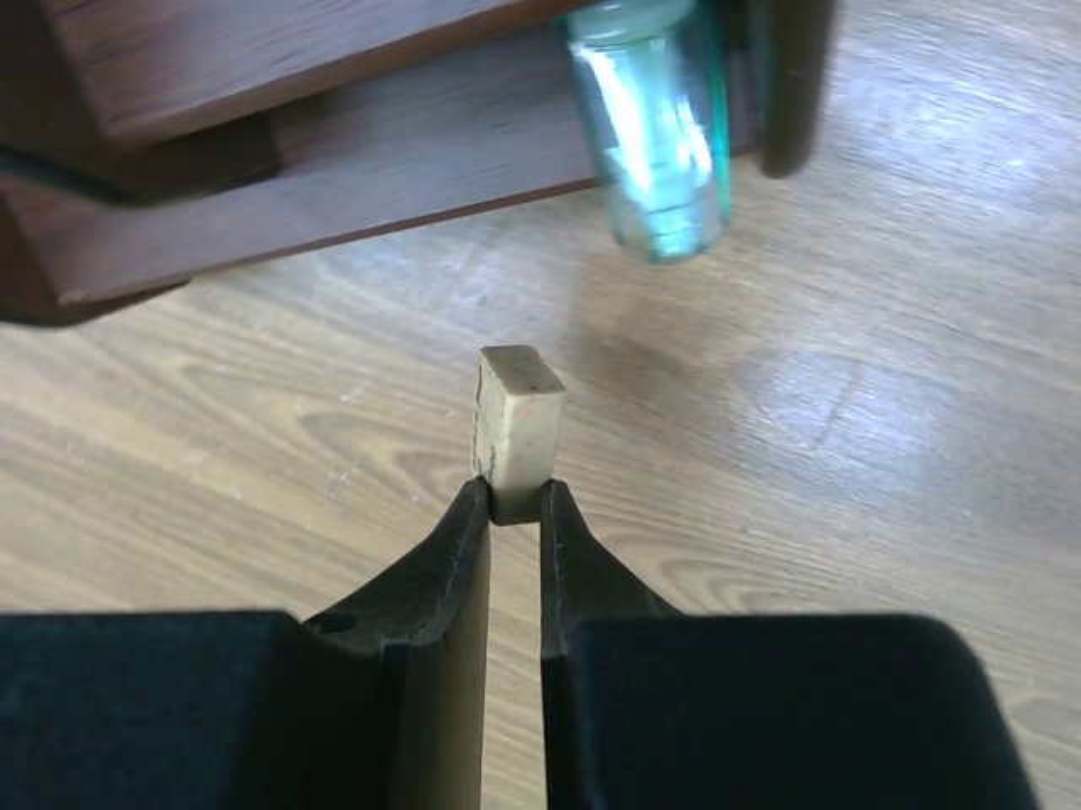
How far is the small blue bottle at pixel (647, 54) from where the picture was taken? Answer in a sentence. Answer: Measured from the camera, the small blue bottle at pixel (647, 54) is 101 millimetres away.
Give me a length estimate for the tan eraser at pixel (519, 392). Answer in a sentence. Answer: The overall length of the tan eraser at pixel (519, 392) works out to 38 millimetres.
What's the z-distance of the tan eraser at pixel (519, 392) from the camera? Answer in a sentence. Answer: The camera depth at the tan eraser at pixel (519, 392) is 126 millimetres.
